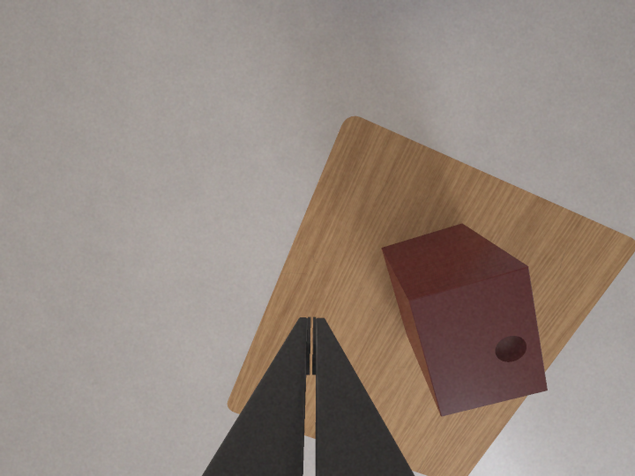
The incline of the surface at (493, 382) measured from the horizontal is 0 degrees.
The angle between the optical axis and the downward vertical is 18 degrees.
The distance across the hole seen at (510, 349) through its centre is 1.6 centimetres.
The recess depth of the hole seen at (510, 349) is 0.5 centimetres.
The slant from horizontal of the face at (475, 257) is 90 degrees.
